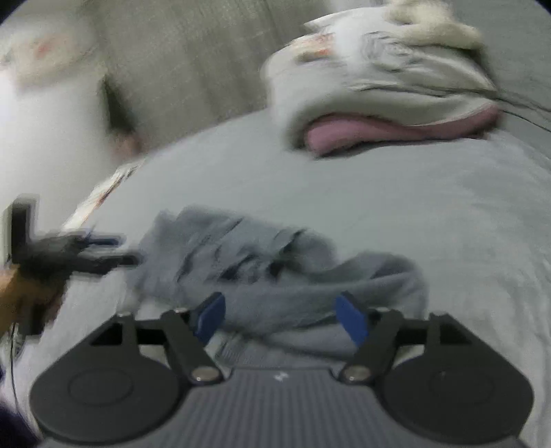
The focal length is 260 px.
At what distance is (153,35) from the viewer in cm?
174.3

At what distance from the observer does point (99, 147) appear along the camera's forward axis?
2.05 metres

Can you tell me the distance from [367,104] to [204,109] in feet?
7.50

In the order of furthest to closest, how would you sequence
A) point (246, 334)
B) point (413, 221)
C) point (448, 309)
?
point (413, 221), point (246, 334), point (448, 309)

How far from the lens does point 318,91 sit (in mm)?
510

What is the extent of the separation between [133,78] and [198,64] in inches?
30.99

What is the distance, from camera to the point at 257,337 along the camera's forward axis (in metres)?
0.25

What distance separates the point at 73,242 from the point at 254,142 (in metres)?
0.73

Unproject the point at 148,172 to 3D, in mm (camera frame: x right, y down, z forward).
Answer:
(-657, -327, 1122)

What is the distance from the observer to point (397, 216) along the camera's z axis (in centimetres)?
32.8

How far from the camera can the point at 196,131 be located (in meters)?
2.42

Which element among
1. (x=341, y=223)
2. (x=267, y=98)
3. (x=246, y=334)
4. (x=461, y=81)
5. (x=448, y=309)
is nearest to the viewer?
(x=448, y=309)

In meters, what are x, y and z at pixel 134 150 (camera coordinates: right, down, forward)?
(-1.558, -0.932, 2.296)

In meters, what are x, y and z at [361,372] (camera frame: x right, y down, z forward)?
(0.020, 0.033, 0.055)

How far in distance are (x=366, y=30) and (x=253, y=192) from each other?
1.689ft

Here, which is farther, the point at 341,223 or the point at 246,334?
the point at 341,223

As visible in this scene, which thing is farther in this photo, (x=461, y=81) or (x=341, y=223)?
(x=461, y=81)

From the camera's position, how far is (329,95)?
1.617 ft

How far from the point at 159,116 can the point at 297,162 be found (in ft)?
8.05

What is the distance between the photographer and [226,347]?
253 mm

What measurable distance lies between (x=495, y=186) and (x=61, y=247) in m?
0.60

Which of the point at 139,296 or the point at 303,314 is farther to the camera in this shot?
the point at 139,296

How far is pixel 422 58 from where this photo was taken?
1.350ft
